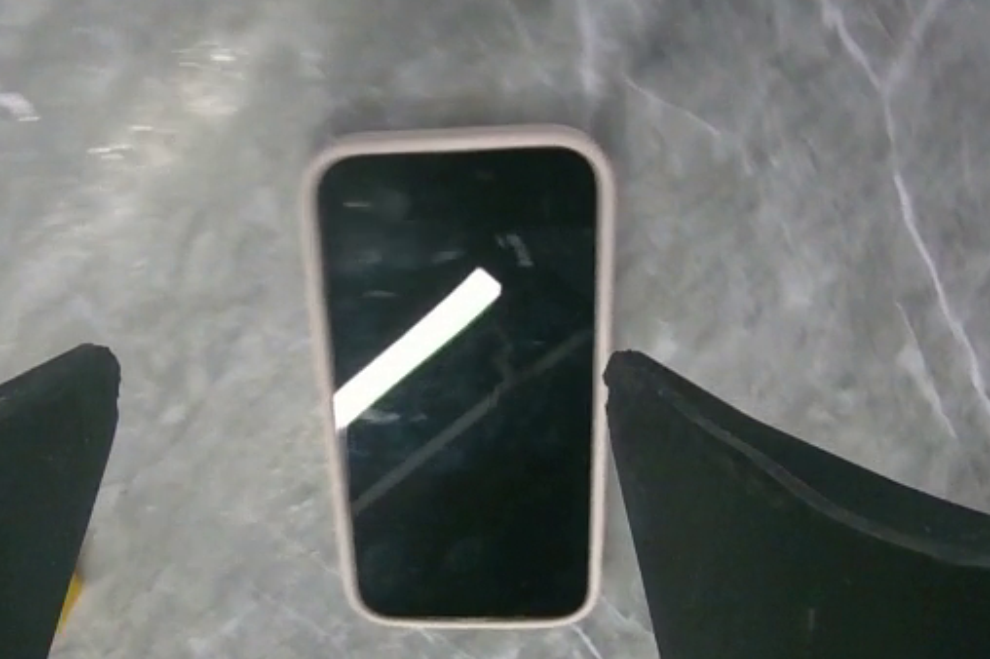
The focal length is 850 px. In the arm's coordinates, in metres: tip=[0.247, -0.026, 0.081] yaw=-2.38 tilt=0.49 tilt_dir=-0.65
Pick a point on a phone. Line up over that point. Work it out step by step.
Phone: pixel (456, 215)
Spot straight below the gripper: (390, 230)
Gap right in the image: about 0.016 m
Gap up in the image: about 0.004 m
Image right, in the arm's axes = (cos(yaw), sin(yaw)) = (cos(-2.38), sin(-2.38)) = (-0.724, -0.690)
Image up, in the arm's axes = (-sin(yaw), cos(yaw)) = (0.690, -0.724)
Move = gap right * image right + gap up * image up = 0.016 * (-0.724, -0.690) + 0.004 * (0.690, -0.724) = (-0.009, -0.014) m
Goal = tip + move = (0.247, -0.026) + (-0.009, -0.014) = (0.238, -0.040) m
Distance to move = sqrt((-0.009)^2 + (-0.014)^2) = 0.017 m
Lined up to begin with (within 0.02 m)? 0.017 < 0.02, so yes
